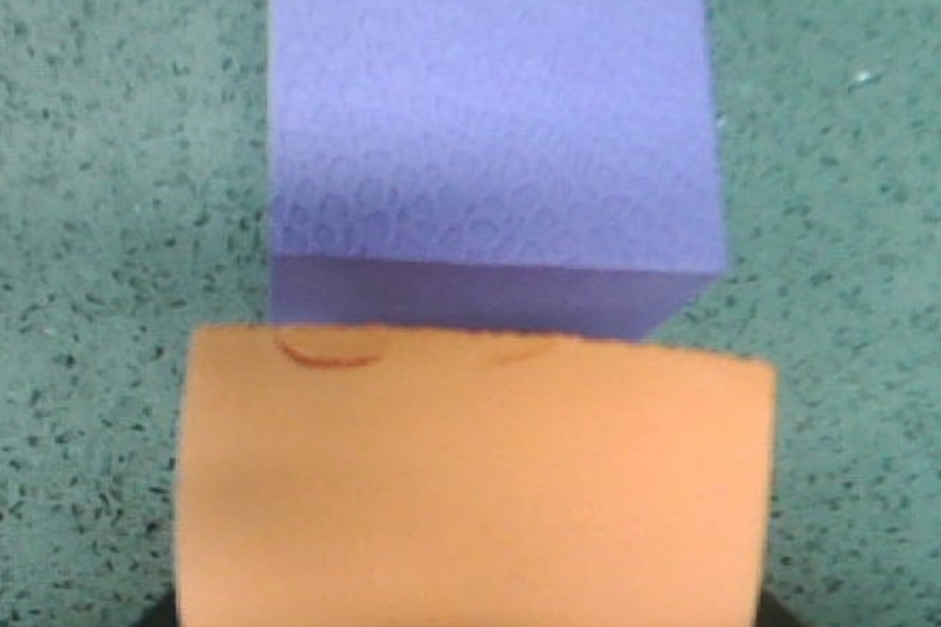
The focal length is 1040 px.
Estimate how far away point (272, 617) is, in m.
0.10
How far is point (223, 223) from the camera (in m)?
0.19
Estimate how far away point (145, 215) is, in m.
0.19
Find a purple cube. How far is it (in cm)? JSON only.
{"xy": [492, 134], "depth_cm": 13.6}
